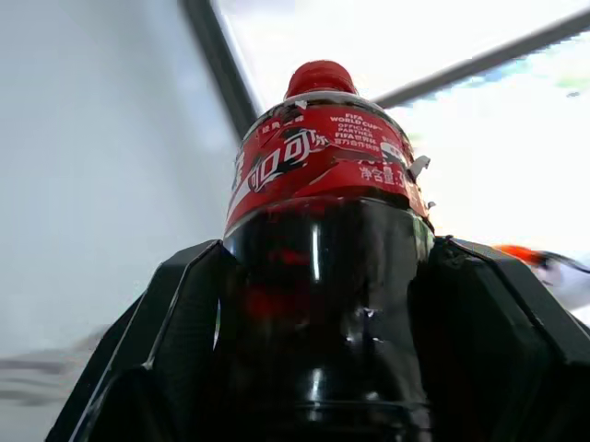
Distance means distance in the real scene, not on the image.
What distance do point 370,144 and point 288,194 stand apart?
0.089 ft

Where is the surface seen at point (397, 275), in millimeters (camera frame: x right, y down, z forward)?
(24, 12, 80)

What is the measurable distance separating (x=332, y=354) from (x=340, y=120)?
5.9 centimetres

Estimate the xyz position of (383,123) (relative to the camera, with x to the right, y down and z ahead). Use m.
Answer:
(0.027, -0.028, 0.103)

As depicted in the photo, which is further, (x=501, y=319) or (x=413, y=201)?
(x=413, y=201)

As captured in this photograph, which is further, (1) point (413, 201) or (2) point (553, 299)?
(1) point (413, 201)

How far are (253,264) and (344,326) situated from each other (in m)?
0.024

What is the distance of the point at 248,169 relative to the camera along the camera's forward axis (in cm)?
10.2

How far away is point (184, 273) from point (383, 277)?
0.042 m

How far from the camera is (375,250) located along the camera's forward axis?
7.9cm

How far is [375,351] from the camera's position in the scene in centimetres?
7.0

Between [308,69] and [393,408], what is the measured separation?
4.68 inches

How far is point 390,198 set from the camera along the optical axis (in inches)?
3.41

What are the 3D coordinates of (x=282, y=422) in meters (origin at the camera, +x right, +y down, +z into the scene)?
(-0.001, 0.037, 0.066)

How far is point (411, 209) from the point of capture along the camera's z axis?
0.293 feet

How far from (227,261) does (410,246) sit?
4.4cm

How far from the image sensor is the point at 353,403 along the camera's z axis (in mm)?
65

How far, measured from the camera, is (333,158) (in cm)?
8.8

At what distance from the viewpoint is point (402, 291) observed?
79 mm

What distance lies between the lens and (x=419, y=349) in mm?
74
